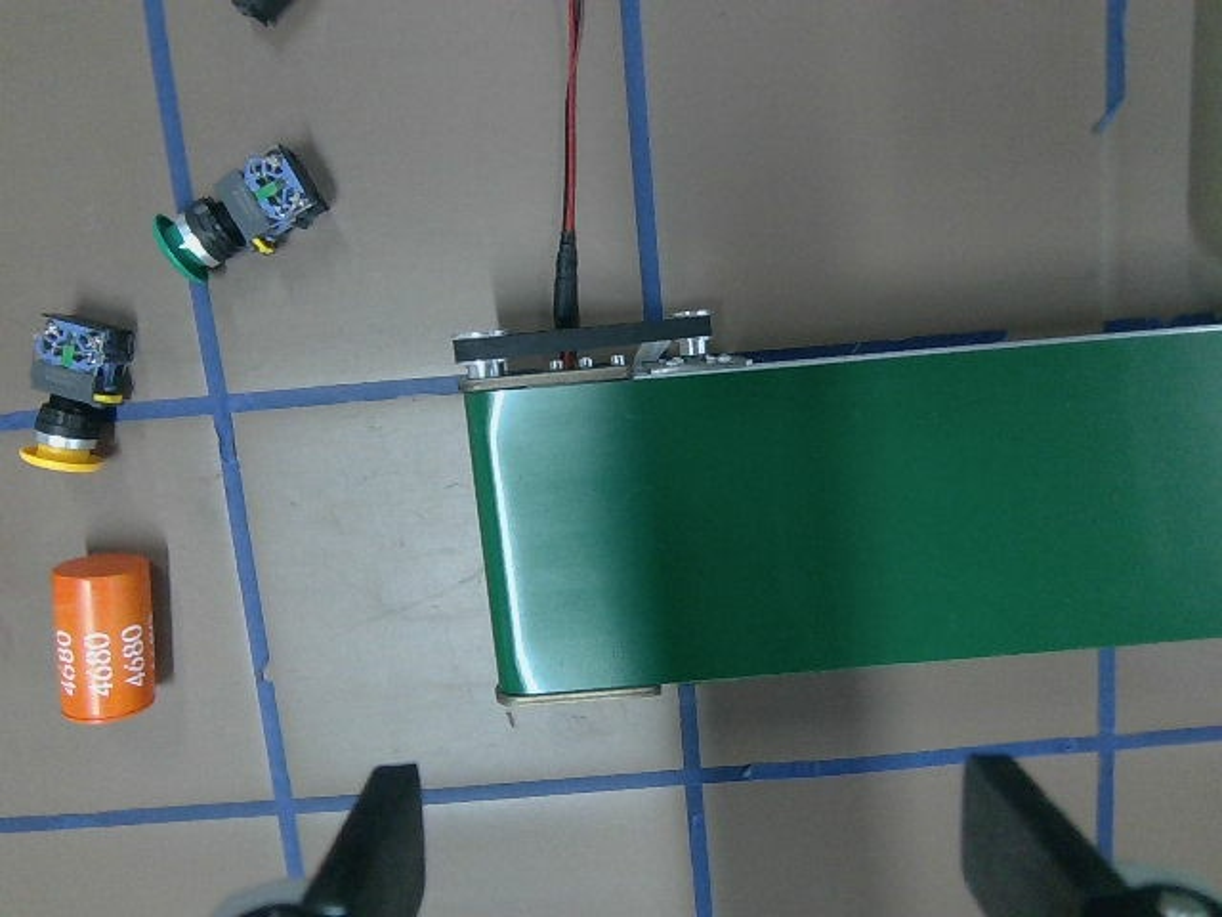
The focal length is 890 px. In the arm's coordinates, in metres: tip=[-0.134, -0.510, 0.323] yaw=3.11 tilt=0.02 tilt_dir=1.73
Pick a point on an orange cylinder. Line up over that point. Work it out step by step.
Orange cylinder: at (100, 591)
Going straight down, the gripper lands at: (645, 513)
Error right in the image ≈ -0.284 m
Error up in the image ≈ -0.043 m
Image right, in the arm's axes = (cos(yaw), sin(yaw)) = (cos(3.11), sin(3.11)) = (-1.000, 0.032)
Image up, in the arm's axes = (-sin(yaw), cos(yaw)) = (-0.032, -1.000)
Move = error right * image right + error up * image up = -0.284 * (-1.000, 0.032) + (-0.043) * (-0.032, -1.000) = (0.285, 0.034) m
Target = tip + move = (-0.134, -0.510) + (0.285, 0.034) = (0.151, -0.476) m
Length of the move = sqrt(0.285^2 + 0.034^2) = 0.287 m
Lined up before the move (within 0.02 m)? 0.287 >= 0.02, so no
